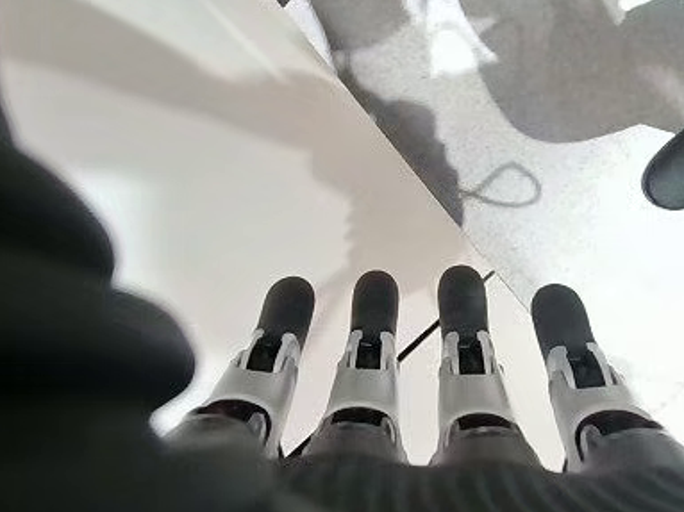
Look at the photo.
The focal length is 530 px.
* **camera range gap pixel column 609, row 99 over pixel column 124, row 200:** 11.5 inches
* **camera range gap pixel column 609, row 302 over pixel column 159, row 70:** 8.7 inches
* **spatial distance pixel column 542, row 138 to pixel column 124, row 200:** 16.9 inches
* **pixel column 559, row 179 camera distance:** 20.1 inches
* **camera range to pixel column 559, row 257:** 20.3 inches
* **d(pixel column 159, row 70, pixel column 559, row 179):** 15.0 inches
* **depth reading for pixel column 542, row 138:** 20.3 inches
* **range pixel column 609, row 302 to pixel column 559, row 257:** 2.5 inches
